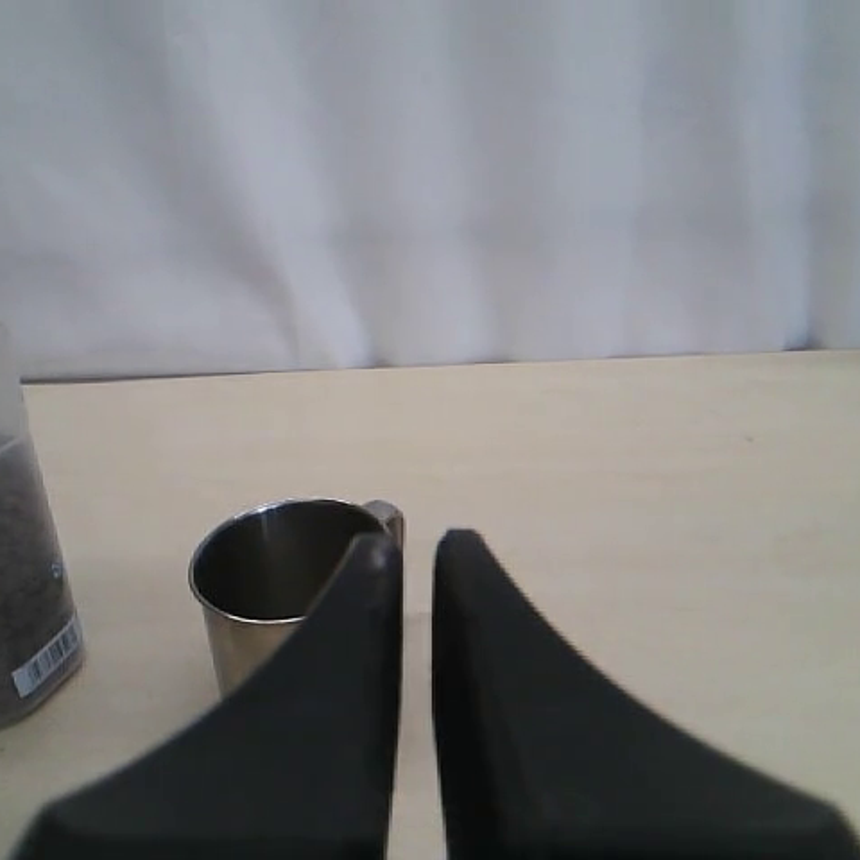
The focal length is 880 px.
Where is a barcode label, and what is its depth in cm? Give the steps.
Position in the image: (60, 649)
Endpoints: (17, 687), (79, 630)
Size in pixels = √((79 - 17)² + (687 - 630)²) = 84 px
Real size ≈ 3.8 cm
Depth = focal length · real size / size in pixels = 880 · 3.8 / 84 = 39.8 cm
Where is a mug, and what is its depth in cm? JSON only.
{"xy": [267, 563], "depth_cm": 39.8}
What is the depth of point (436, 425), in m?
0.618
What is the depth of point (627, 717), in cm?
7.1
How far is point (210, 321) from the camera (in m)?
0.701
